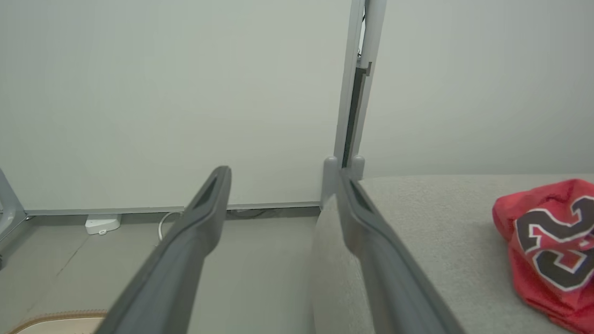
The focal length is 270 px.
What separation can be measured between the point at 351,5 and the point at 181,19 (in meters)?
0.369

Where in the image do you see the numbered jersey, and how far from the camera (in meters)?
[561,250], 0.219 meters

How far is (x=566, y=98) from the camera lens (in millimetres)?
722

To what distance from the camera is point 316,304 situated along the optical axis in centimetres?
43.1

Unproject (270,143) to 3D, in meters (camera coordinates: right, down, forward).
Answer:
(-0.073, -0.065, 0.711)

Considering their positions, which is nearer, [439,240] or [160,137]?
[439,240]

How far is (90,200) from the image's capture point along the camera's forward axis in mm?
737

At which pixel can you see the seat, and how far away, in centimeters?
(437,228), 34.6 centimeters

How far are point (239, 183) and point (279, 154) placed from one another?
0.487 ft

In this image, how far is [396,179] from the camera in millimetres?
482

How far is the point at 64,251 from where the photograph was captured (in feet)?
2.319

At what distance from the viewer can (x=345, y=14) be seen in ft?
1.874

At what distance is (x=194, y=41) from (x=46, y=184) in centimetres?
60.2

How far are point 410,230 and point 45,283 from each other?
86.3cm

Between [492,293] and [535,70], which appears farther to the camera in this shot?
[535,70]

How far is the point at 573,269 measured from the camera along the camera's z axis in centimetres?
21.7

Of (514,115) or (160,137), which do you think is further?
(514,115)

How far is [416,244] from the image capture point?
326mm

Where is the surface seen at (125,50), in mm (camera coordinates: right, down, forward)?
(-381, -259, 551)
